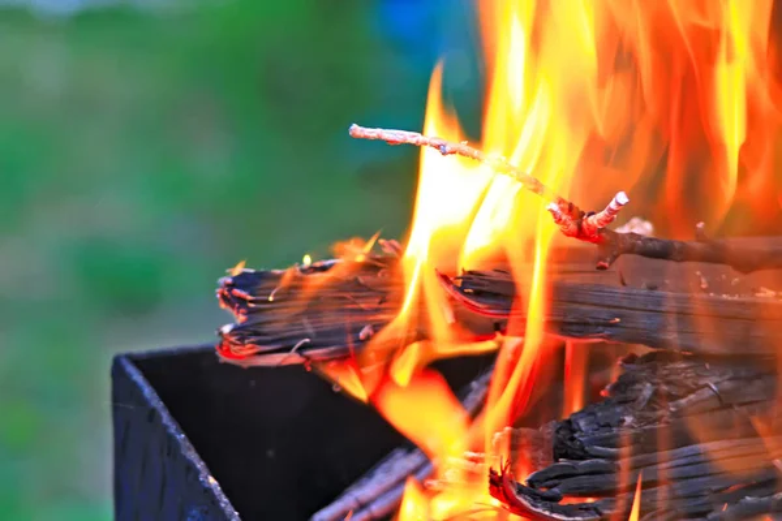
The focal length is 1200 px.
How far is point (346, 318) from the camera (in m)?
0.675
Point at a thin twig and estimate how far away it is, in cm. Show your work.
Pixel: (467, 153)
Edge pixels: (355, 124), (579, 210)
Apparent size = sqrt((579 - 355)^2 + (210 - 124)^2) = 240 px
Actual size: about 12.0 cm
Distance from the camera = focal length * actual size / apparent size = 1200 * 12.0 / 240 = 60.0 cm
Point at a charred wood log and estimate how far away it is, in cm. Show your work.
Pixel: (306, 310)
Edge pixels: (219, 330), (402, 288)
Apparent size = sqrt((402 - 219)^2 + (330 - 288)^2) = 188 px
Actual size: about 10.5 cm
Distance from the camera = focal length * actual size / apparent size = 1200 * 10.5 / 188 = 67.0 cm
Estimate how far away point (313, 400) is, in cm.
82.8
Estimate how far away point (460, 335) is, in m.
0.669
